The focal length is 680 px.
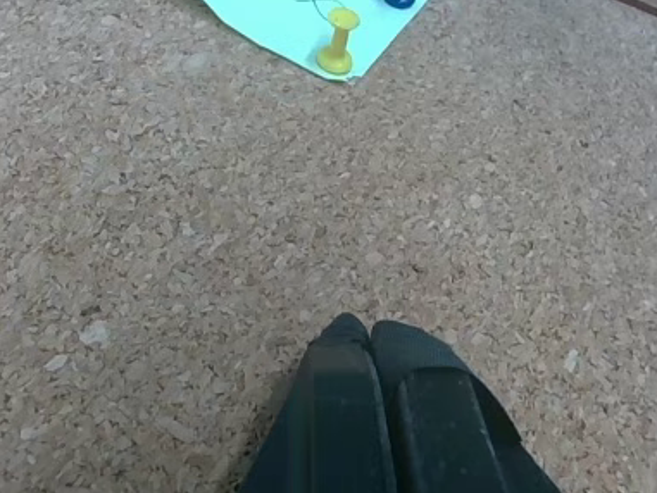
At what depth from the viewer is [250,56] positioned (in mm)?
146

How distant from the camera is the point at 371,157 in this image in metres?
0.134

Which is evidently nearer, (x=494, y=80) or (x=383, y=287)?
(x=383, y=287)

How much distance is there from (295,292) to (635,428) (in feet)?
0.193

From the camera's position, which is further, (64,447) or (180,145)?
(180,145)

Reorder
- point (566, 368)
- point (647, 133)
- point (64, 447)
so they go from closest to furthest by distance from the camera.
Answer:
point (64, 447) → point (566, 368) → point (647, 133)

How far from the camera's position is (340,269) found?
0.116 metres

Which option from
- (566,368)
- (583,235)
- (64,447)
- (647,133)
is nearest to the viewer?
(64,447)

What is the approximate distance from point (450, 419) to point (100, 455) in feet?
0.156

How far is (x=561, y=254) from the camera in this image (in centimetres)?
12.9

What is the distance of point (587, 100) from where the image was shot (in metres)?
0.162

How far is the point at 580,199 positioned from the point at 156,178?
84mm

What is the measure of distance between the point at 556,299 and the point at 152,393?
0.235ft

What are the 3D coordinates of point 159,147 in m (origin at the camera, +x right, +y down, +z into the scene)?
(-0.031, -0.018, 0.124)

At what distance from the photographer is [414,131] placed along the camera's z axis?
0.142 meters

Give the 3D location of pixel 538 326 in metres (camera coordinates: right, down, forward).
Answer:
(0.036, 0.014, 0.117)

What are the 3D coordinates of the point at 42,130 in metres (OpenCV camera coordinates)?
(-0.051, -0.021, 0.121)

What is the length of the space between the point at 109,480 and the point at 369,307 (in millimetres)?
48

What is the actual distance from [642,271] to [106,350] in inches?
3.88

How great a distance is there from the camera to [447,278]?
0.120 meters

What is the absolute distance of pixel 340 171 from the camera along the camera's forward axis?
0.130 m

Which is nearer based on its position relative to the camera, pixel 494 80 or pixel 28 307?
pixel 28 307

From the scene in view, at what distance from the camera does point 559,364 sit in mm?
113
